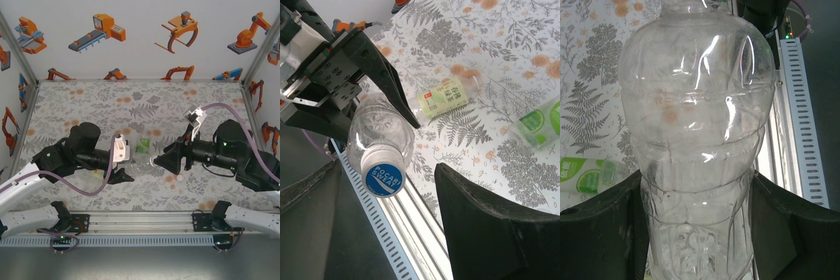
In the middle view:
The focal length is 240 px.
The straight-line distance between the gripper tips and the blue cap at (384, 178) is 1.0 cm.
